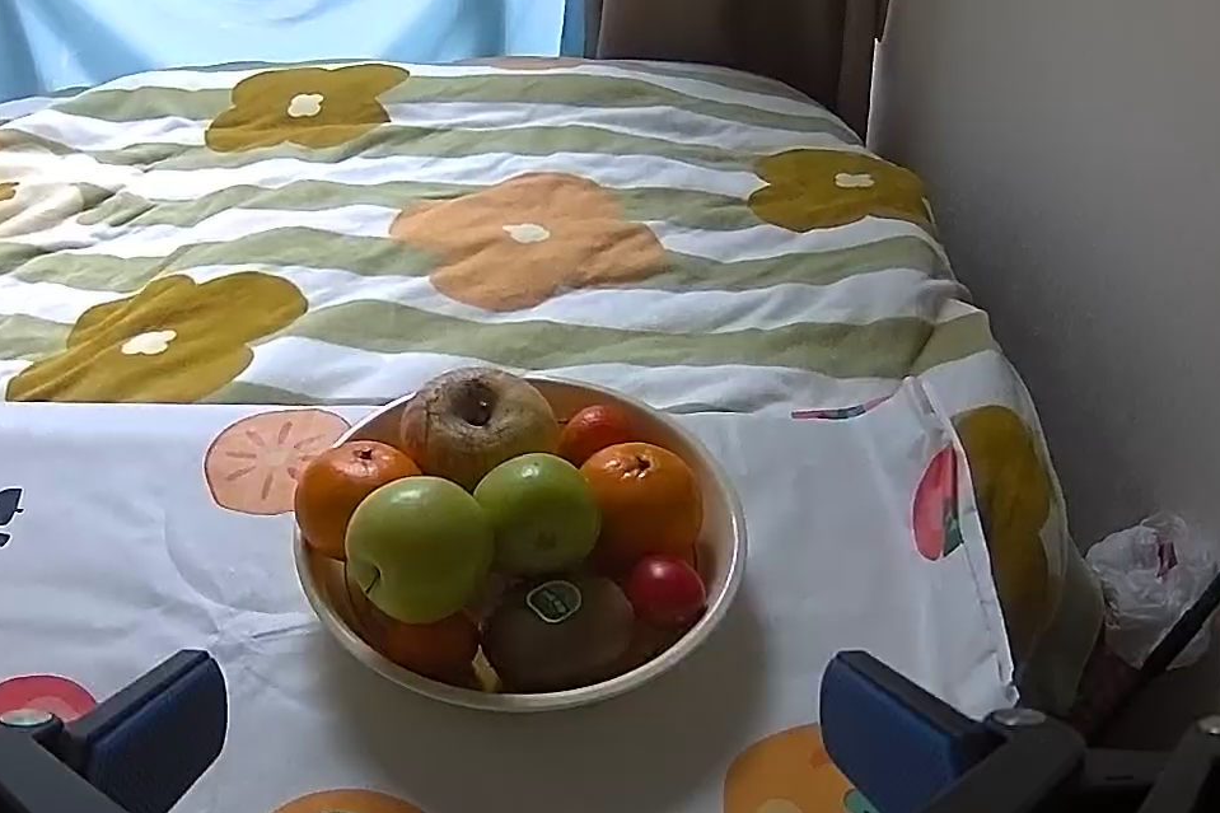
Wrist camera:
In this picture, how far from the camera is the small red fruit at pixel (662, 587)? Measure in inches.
15
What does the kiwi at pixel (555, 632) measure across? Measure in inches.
2
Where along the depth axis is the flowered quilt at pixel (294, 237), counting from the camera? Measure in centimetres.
101
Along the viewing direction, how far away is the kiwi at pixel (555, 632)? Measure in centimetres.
37
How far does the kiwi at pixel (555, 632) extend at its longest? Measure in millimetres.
62
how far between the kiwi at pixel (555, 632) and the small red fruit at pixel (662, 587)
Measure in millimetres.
51
